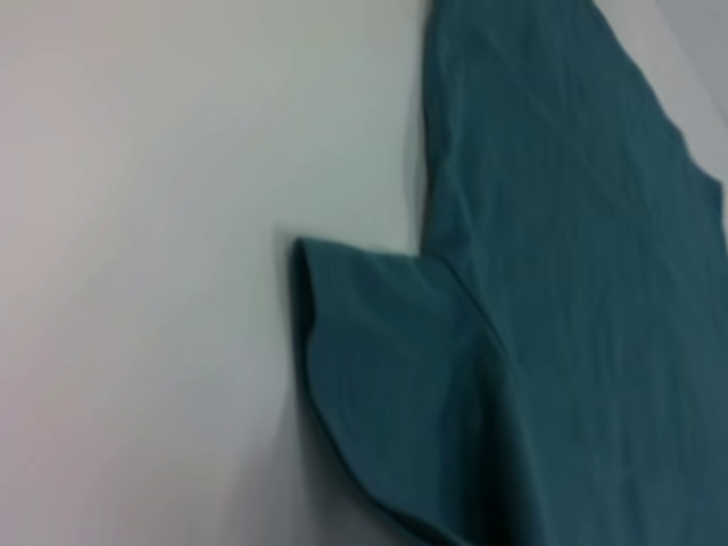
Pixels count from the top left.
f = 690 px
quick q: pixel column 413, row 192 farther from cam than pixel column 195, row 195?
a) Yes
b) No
a
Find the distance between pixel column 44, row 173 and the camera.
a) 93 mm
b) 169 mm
b
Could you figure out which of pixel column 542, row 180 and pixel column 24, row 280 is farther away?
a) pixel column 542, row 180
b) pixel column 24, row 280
a
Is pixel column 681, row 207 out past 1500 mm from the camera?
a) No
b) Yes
a
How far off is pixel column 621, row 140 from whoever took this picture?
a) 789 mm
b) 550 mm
b
